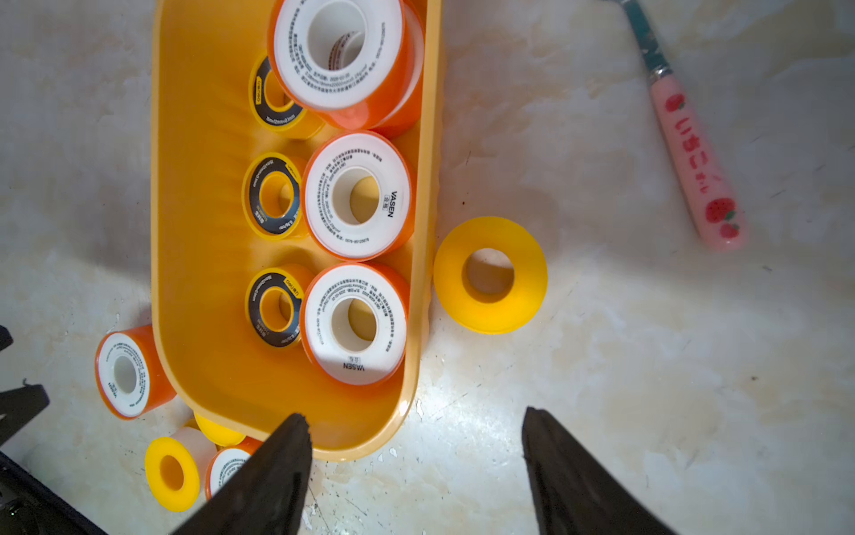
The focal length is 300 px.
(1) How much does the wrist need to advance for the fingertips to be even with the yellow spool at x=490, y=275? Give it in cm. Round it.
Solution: 10 cm
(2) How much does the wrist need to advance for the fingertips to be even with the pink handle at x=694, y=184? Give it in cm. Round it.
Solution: 8 cm
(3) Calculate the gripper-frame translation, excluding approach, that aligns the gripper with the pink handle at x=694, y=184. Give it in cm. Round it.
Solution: 13 cm to the right, then 5 cm up
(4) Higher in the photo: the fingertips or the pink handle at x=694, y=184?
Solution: the pink handle at x=694, y=184
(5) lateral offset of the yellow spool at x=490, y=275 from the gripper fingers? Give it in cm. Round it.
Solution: 4 cm to the right
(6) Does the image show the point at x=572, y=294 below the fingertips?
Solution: no
